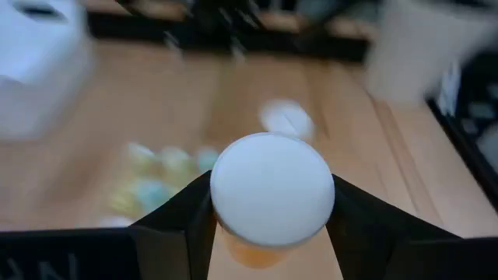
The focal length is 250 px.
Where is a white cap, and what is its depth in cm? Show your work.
Location: (274, 193)
Endpoints: (211, 189), (334, 189)
Span in pixels = 334 - 211 = 123 px
True span ~ 4.3 cm
Depth = focal length * true span / span in pixels = 250 * 4.3 / 123 = 8.7 cm
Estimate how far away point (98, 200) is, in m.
0.241
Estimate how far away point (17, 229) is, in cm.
21.8
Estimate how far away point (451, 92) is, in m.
0.381
